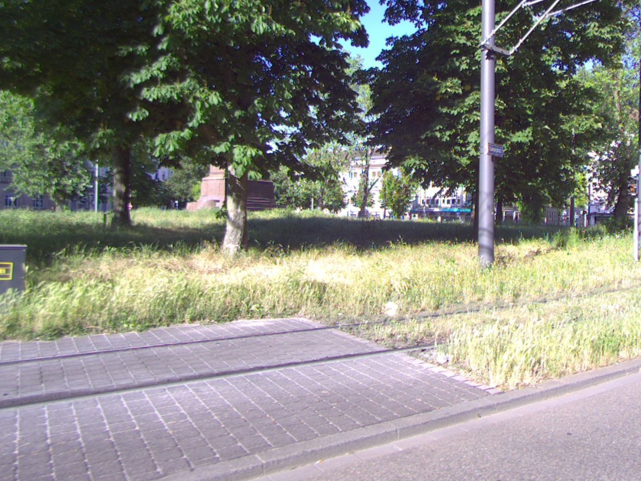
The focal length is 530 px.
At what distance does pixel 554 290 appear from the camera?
10.3m

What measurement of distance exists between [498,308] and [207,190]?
110 ft

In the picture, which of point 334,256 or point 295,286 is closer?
point 295,286

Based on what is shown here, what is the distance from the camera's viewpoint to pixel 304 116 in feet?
40.2

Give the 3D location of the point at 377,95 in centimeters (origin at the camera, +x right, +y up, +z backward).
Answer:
(164, 399, -1483)

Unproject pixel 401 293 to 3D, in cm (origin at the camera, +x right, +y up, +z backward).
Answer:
(143, -88, -916)

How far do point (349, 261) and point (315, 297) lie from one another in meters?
2.50

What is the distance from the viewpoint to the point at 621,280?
11.7 m

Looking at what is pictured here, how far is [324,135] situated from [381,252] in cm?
303

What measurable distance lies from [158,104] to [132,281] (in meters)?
7.61

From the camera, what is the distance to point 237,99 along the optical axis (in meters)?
11.9

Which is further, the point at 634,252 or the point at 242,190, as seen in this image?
the point at 634,252

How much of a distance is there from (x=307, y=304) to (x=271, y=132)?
4.07m

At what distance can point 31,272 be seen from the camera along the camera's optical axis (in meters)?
8.78

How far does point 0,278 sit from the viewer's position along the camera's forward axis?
23.7 feet

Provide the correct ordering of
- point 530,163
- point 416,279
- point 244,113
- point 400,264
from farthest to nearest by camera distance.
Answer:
1. point 530,163
2. point 244,113
3. point 400,264
4. point 416,279

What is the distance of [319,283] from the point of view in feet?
29.7

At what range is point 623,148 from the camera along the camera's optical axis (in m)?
29.0

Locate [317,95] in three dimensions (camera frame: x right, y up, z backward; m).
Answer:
(-0.08, 3.69, -13.86)

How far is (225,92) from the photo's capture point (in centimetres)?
1313

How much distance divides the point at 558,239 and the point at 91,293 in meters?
14.8

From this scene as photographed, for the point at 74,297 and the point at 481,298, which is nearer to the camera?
the point at 74,297

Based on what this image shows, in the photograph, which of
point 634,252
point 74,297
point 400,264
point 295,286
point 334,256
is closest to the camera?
point 74,297
